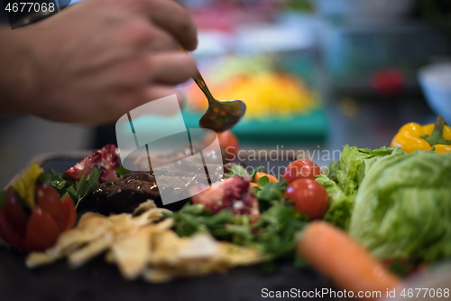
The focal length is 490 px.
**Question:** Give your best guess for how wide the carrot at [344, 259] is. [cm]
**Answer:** 3

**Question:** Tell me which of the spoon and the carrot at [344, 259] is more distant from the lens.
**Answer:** spoon

